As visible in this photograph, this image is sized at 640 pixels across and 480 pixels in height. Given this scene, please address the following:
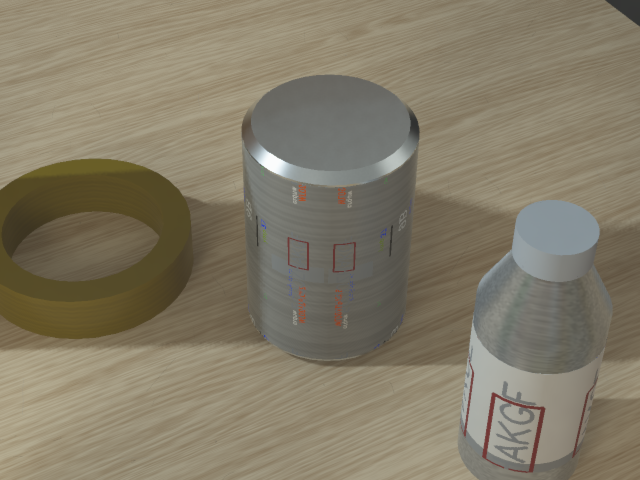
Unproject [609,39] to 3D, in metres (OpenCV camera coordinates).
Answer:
(0.174, -0.121, 0.781)

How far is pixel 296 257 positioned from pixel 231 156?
0.17m

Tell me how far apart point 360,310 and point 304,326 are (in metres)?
0.03

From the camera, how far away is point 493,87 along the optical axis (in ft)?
2.44

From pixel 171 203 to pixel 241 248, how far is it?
0.04 metres

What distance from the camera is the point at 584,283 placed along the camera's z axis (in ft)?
1.54

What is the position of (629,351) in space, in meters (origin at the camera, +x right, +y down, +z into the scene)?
(0.141, 0.051, 0.591)

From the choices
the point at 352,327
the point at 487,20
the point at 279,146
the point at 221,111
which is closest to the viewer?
the point at 279,146

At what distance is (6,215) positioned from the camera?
2.032ft

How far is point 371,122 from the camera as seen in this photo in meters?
0.54

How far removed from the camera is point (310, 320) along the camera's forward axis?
563 mm

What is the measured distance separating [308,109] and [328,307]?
3.36 inches

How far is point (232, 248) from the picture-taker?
639 millimetres

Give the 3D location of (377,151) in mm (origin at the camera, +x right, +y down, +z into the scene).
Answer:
(23, -36, 521)

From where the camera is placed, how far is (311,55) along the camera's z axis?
76.5cm

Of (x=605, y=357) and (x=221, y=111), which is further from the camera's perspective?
(x=221, y=111)

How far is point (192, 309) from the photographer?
608 millimetres

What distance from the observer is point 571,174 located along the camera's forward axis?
68.5cm

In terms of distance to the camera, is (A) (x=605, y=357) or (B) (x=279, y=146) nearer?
(B) (x=279, y=146)

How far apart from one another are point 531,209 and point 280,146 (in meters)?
0.11

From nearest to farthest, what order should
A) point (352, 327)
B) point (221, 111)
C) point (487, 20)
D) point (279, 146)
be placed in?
point (279, 146) < point (352, 327) < point (221, 111) < point (487, 20)

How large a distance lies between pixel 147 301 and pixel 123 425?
64 mm

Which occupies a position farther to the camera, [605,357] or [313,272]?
[605,357]
